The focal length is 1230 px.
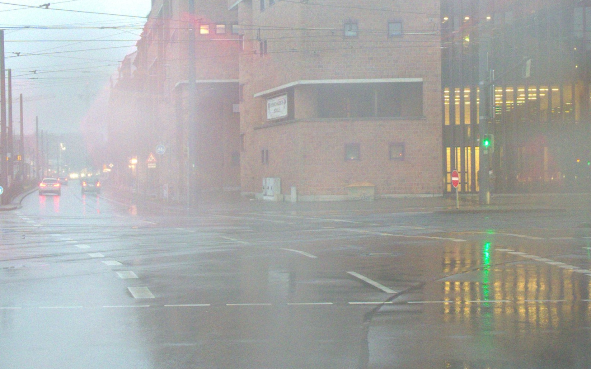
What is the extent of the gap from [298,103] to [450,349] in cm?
5995

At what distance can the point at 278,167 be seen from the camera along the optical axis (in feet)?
246

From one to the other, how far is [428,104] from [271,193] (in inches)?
526

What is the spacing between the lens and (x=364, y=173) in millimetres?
66648

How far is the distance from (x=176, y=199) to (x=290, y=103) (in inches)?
471

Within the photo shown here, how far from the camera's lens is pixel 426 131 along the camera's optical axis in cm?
6634

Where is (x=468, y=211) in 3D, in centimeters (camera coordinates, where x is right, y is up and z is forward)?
(588, -91, 4175)

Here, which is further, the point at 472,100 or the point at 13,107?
the point at 472,100

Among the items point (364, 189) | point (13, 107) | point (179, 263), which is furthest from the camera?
point (179, 263)

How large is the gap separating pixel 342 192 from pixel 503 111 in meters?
12.0

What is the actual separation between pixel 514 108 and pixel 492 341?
55.0 m

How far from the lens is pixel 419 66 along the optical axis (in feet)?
218

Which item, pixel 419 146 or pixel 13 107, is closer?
pixel 13 107

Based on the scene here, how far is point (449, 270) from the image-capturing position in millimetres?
66364

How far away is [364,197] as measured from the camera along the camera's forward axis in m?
65.2

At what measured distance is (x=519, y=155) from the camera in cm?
6521

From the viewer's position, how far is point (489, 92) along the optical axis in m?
58.1

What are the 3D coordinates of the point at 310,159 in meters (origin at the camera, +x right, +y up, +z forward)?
(0.82, 1.37, 66.81)

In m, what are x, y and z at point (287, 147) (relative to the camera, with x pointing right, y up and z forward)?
(-0.49, 2.14, 72.47)

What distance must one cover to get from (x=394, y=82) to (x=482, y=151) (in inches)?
236

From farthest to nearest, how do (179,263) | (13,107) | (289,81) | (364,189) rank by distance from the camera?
1. (179,263)
2. (289,81)
3. (364,189)
4. (13,107)

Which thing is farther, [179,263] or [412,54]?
[179,263]

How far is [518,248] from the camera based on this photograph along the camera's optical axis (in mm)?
23000
